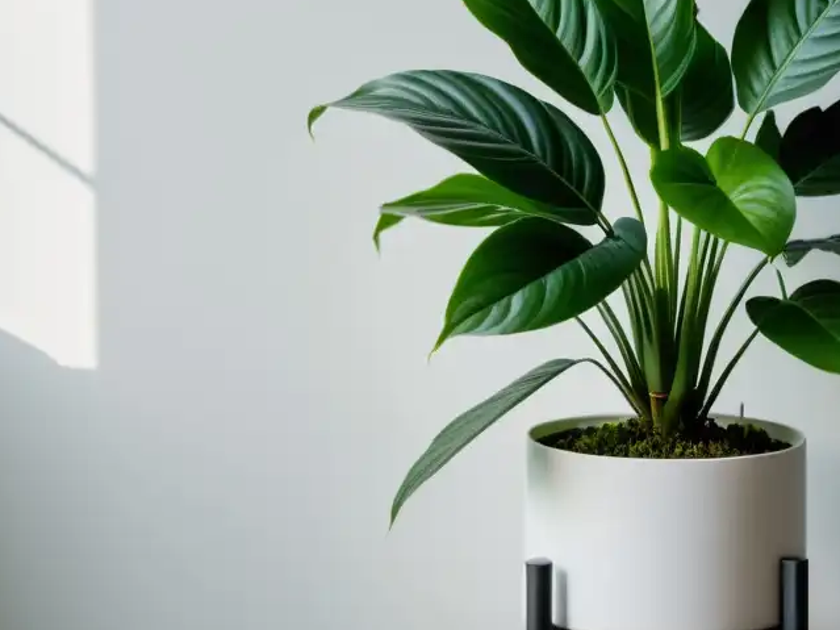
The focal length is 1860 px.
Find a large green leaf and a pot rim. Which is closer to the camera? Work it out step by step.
Large green leaf: pixel (492, 133), depth ≈ 135.2 cm
Pot rim: pixel (596, 420), depth ≈ 154.6 cm
Depths: 135.2 < 154.6
Closer to the camera: large green leaf
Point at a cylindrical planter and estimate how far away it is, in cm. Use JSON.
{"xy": [664, 553], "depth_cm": 135.8}
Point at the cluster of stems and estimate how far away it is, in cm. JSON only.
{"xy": [671, 316], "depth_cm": 141.5}
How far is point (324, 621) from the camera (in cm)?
174.8
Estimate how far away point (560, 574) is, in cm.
139.3
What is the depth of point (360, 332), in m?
1.73
